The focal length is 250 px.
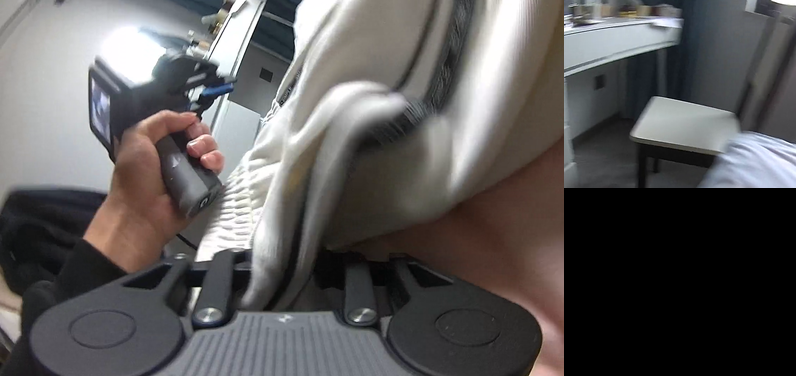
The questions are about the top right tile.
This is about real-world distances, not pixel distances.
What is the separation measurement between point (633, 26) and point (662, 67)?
0.56 meters

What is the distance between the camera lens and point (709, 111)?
1133 mm

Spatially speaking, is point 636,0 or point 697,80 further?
point 697,80

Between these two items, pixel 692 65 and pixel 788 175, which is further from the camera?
pixel 692 65

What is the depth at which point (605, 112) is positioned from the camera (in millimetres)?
1782

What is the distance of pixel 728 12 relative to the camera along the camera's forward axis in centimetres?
159.0

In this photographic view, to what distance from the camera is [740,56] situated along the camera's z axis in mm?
1635

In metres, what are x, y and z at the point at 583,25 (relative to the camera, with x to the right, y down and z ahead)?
(-0.398, -0.304, 0.955)

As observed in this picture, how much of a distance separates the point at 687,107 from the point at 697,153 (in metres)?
0.34

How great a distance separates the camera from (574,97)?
4.770ft

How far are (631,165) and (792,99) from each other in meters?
1.08

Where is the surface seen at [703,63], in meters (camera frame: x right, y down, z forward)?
(0.163, -0.222, 1.745)

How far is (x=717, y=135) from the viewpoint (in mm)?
936

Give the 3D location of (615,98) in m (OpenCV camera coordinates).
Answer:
(-0.495, 0.023, 1.859)

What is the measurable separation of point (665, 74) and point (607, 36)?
771 mm

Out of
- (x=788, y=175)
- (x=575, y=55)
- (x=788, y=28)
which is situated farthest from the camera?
(x=575, y=55)

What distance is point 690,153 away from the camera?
2.804 feet

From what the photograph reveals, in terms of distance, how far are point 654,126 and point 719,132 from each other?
0.848ft

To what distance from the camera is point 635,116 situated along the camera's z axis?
1.91 metres

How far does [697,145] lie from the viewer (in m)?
0.85

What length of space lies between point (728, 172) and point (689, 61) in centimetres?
140.9

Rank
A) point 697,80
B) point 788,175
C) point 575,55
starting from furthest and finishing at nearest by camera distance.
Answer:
point 697,80
point 575,55
point 788,175

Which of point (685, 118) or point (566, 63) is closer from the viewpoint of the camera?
point (566, 63)
